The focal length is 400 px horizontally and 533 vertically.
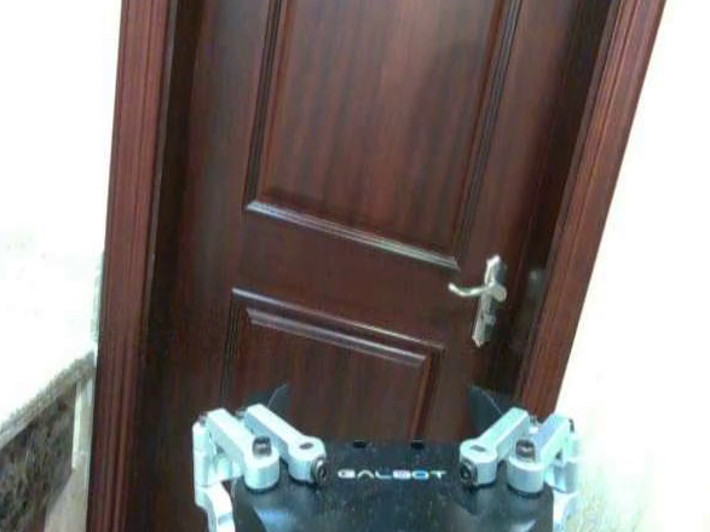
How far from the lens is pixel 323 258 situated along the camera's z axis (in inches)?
33.00

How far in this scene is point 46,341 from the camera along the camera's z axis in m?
0.711

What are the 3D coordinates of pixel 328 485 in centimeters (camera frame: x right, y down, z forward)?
(-0.9, 5.8, 13.9)

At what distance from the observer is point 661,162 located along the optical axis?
0.727 metres

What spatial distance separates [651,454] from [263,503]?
3.215ft

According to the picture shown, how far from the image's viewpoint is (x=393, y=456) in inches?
5.80

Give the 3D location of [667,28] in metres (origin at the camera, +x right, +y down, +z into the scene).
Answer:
(0.554, -0.317, 0.692)

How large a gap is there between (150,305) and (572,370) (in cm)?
83.1

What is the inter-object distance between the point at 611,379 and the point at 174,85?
3.084 feet

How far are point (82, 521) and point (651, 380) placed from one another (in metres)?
1.186

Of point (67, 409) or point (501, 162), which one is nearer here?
point (67, 409)

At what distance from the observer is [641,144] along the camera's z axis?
721 millimetres

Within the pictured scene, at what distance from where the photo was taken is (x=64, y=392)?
2.201ft

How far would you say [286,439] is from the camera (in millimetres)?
147

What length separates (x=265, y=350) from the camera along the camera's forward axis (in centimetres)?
86.9

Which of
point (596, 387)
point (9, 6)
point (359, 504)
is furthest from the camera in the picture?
point (596, 387)

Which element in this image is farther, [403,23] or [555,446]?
[403,23]

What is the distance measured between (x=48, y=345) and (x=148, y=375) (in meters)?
0.166

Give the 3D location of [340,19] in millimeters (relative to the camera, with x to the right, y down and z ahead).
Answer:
(-28, -363, 774)

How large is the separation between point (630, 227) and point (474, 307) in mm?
314

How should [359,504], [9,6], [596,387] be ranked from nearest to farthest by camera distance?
[359,504] < [9,6] < [596,387]

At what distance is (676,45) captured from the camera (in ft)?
2.287
